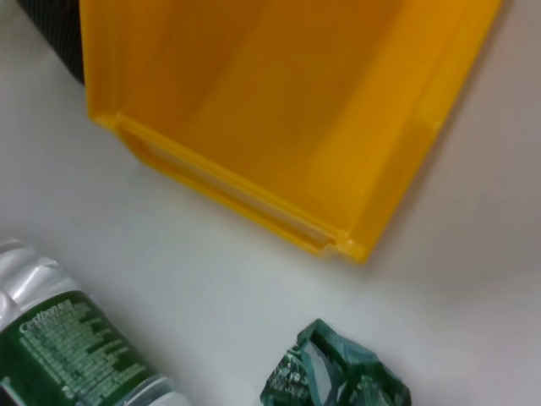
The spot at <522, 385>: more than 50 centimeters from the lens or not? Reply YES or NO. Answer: NO
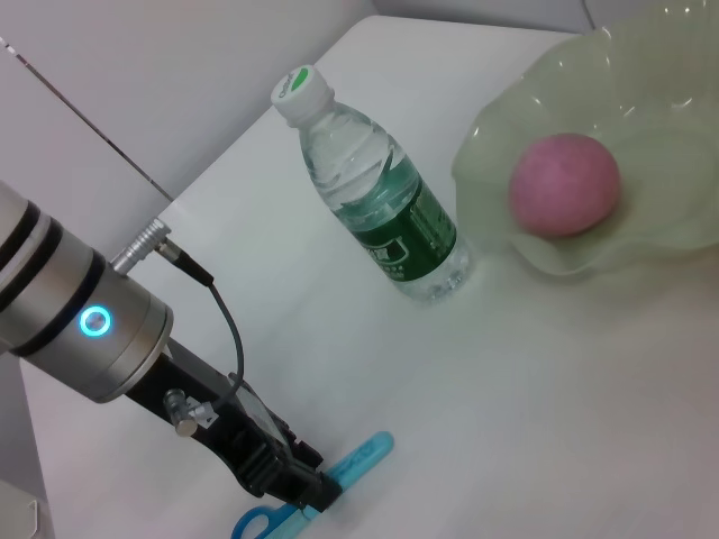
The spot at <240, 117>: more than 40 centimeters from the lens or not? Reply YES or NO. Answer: YES
